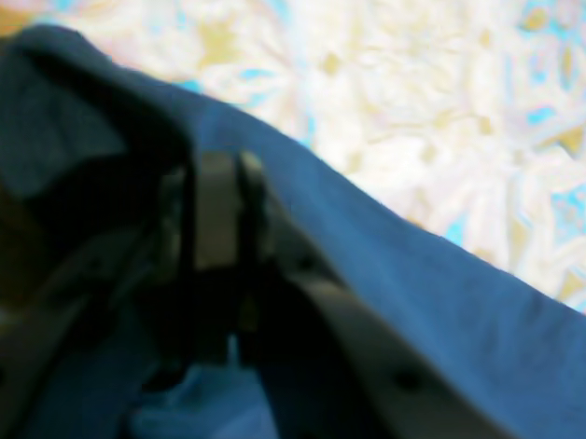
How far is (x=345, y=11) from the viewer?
0.542 feet

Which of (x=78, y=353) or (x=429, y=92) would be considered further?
(x=429, y=92)

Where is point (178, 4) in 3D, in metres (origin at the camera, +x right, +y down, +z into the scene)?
(-0.031, -0.058, 0.133)

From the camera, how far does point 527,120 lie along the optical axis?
22.4cm

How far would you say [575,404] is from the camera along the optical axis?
0.267 m

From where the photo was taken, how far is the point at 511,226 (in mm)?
227

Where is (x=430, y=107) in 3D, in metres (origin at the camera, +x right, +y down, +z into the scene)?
(0.048, -0.040, 0.191)

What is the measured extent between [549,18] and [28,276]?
0.220 metres

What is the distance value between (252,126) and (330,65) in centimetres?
3.5

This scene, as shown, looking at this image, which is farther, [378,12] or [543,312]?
[543,312]

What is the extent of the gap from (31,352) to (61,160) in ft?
0.208

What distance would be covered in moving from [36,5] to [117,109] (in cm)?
3.1

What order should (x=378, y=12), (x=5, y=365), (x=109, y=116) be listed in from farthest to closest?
(x=378, y=12) → (x=109, y=116) → (x=5, y=365)

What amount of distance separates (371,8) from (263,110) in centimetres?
5.3

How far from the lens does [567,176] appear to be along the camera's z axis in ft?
0.806

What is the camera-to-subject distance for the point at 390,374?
6.7 centimetres

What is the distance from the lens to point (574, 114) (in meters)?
0.242

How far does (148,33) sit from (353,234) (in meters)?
0.091

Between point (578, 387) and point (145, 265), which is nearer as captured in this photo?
point (145, 265)

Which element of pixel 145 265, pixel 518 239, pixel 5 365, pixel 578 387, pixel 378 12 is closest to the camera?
pixel 5 365

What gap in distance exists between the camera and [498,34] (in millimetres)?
207

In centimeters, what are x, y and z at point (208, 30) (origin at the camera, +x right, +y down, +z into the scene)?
(-2.4, -5.3, 13.9)

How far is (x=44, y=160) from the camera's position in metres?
0.113
